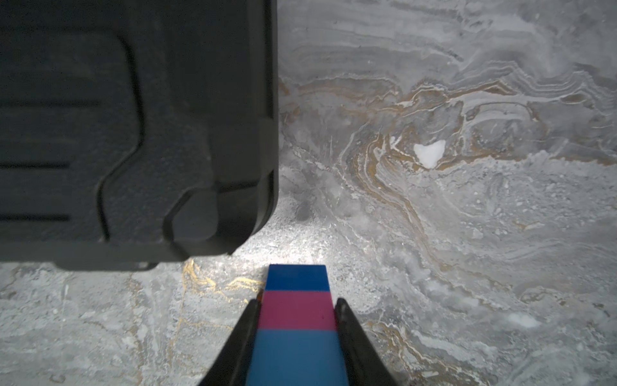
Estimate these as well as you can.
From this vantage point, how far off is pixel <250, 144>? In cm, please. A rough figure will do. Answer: 7
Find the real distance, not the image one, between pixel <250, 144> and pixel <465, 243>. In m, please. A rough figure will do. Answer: 0.18
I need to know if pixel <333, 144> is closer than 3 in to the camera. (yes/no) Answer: No.
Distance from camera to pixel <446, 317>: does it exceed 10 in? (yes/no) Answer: No.
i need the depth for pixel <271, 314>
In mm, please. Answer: 82
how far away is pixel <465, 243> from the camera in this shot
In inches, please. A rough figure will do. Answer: 7
